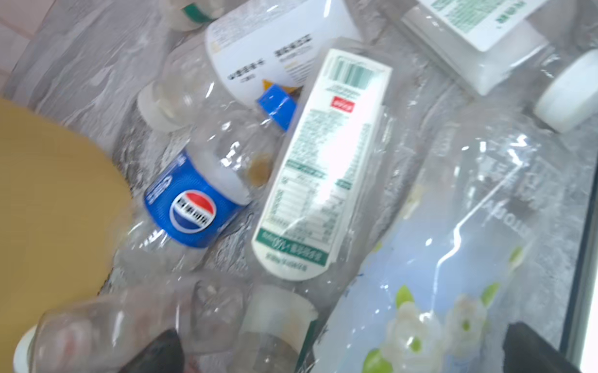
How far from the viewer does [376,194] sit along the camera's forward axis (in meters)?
0.217

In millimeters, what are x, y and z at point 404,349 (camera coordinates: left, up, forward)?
(-43, -61, 131)

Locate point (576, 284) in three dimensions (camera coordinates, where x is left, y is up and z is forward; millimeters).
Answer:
(-143, -48, 154)

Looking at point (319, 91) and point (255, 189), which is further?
point (255, 189)

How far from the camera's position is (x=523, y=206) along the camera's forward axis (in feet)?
0.413

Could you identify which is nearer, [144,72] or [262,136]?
[262,136]

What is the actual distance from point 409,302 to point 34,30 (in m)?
0.690

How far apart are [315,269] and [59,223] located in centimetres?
21.3

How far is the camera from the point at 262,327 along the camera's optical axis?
0.653ft

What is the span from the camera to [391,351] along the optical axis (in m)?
0.132

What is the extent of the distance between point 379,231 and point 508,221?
91 millimetres

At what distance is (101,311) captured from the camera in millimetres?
208

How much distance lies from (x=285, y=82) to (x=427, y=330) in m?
0.173

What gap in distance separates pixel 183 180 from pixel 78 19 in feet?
1.348

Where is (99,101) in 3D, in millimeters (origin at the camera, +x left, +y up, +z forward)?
(223, 93, 401)

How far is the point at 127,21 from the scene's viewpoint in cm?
42.3

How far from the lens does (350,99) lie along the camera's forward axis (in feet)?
0.562

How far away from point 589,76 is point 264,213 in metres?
0.174

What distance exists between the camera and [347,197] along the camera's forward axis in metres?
0.169

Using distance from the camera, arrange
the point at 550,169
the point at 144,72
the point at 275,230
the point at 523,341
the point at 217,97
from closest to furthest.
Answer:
1. the point at 523,341
2. the point at 550,169
3. the point at 275,230
4. the point at 217,97
5. the point at 144,72

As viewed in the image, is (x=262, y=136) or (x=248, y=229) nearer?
(x=262, y=136)

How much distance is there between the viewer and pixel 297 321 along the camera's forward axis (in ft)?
0.660

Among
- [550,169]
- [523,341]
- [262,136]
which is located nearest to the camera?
[523,341]
